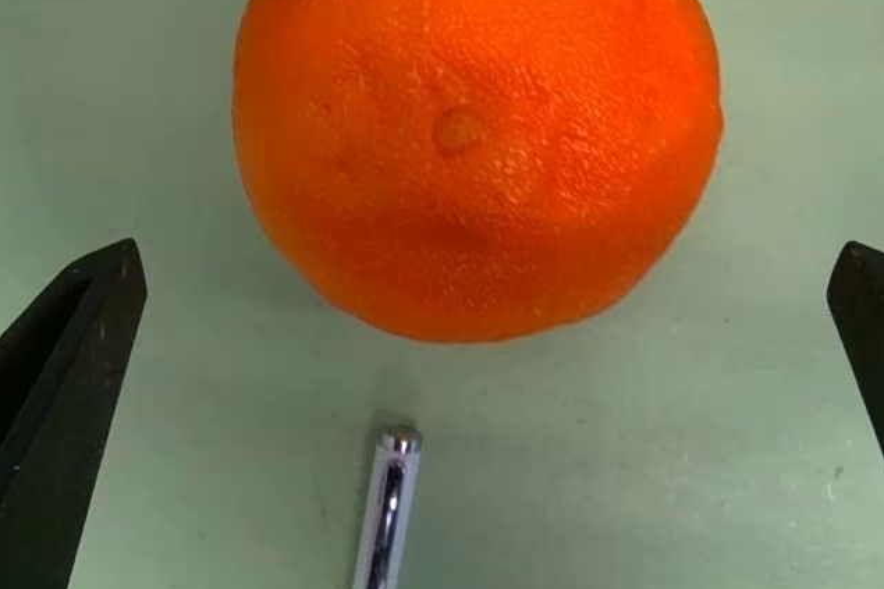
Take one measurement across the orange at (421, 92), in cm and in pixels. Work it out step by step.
Actual size ≈ 6.2 cm
Edge pixels: (233, 106), (717, 71)
Size in pixels = √((717 − 233)² + (106 − 71)²) = 485 px
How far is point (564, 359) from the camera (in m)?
0.195
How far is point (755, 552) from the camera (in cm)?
19.7
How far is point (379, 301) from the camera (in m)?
0.117
